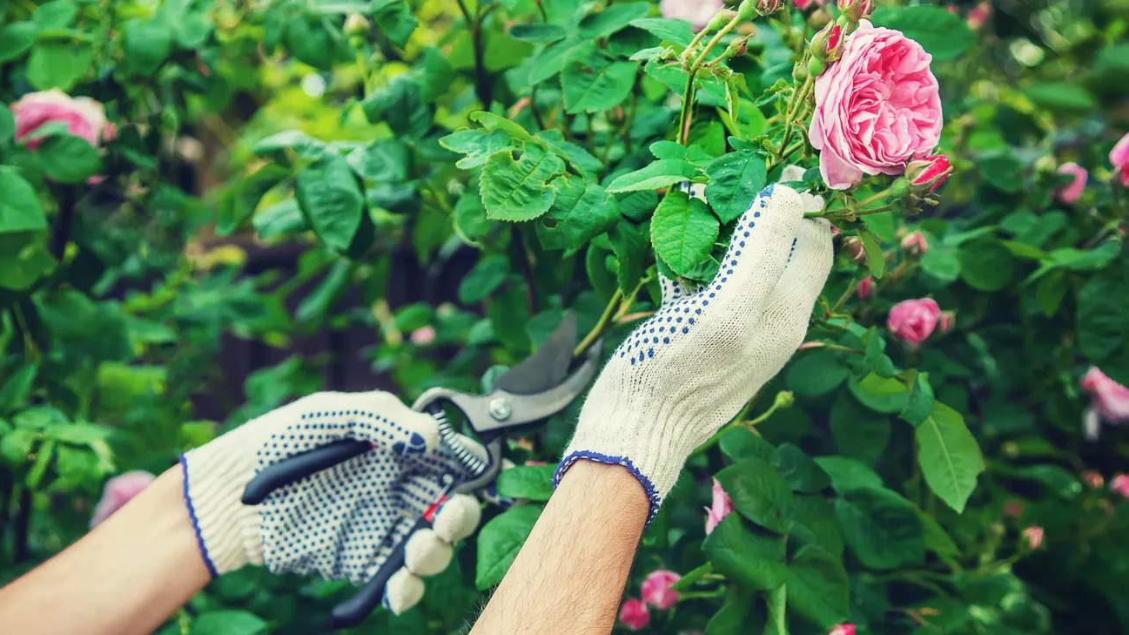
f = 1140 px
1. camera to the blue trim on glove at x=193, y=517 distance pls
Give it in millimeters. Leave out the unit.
655
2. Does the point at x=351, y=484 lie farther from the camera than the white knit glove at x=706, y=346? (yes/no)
Yes.
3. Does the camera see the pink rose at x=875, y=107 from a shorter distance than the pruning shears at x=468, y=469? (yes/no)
Yes.
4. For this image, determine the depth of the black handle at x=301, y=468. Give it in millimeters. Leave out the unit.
634
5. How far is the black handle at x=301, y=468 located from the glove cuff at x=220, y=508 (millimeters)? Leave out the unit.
62
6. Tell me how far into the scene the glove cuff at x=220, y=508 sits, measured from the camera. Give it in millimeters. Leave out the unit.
658
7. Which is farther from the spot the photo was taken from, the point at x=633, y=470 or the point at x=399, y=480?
point at x=399, y=480
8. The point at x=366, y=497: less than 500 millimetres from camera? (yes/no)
No.
